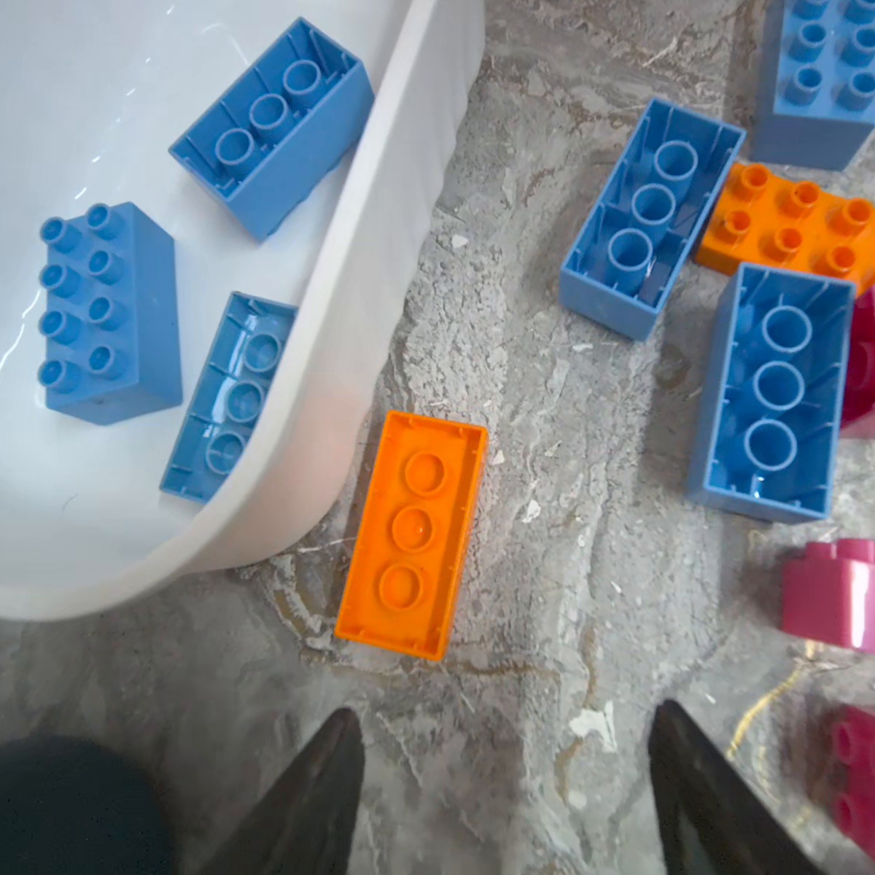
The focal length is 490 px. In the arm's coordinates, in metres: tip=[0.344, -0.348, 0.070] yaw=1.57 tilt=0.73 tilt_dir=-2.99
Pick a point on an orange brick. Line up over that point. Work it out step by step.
Orange brick: pixel (413, 534)
Spot straight below the gripper: (522, 683)
Offset right in the picture ≈ -0.031 m
Offset up in the picture ≈ 0.041 m
Picture right, in the arm's axes = (cos(yaw), sin(yaw)) = (cos(1.57), sin(1.57)) = (0.001, 1.000)
Picture up, in the arm's axes = (-sin(yaw), cos(yaw)) = (-1.000, 0.001)
Move = offset right · picture right + offset up · picture up = -0.031 · (0.001, 1.000) + 0.041 · (-1.000, 0.001) = (-0.041, -0.031) m
New position = tip + move = (0.344, -0.348) + (-0.041, -0.031) = (0.303, -0.379) m
Length of the move = √((-0.041)² + (-0.031)²) = 0.051 m
Lined up before the move (within 0.02 m)? 0.051 ≥ 0.02, so no
